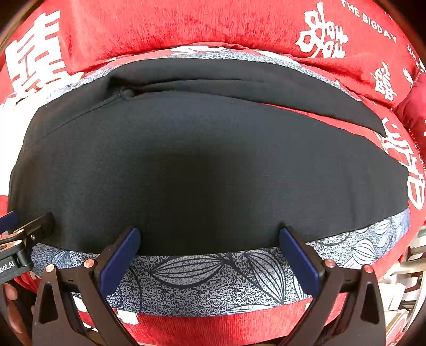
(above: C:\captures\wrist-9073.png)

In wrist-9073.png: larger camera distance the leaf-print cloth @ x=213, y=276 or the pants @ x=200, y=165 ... The pants
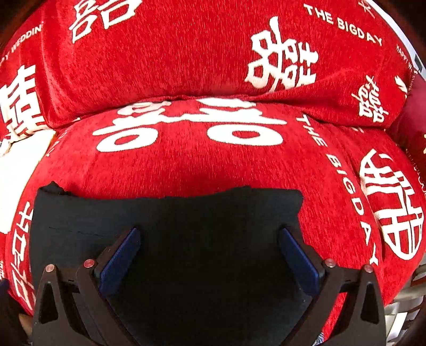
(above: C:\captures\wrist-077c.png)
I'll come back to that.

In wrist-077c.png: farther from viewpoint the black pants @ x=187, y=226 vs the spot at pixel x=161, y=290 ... The black pants @ x=187, y=226
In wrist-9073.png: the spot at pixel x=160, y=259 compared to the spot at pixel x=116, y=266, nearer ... The spot at pixel x=116, y=266
